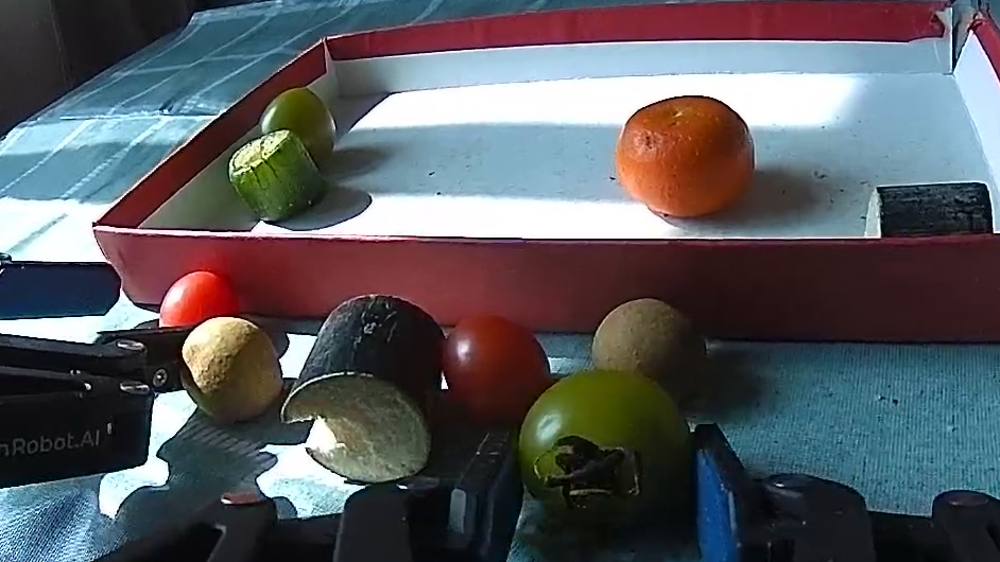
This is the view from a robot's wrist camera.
Looking at the picture, what's the actual width of the orange fruit near 685,155 (cm)? 4.4 centimetres
Work out which of the green fruit near 295,111 and the dark green tomato near 602,441 is closer to the camera. The dark green tomato
Which of the orange fruit near 685,155 and the yellow-green fruit near 230,370 is at the greater distance from the camera? The orange fruit
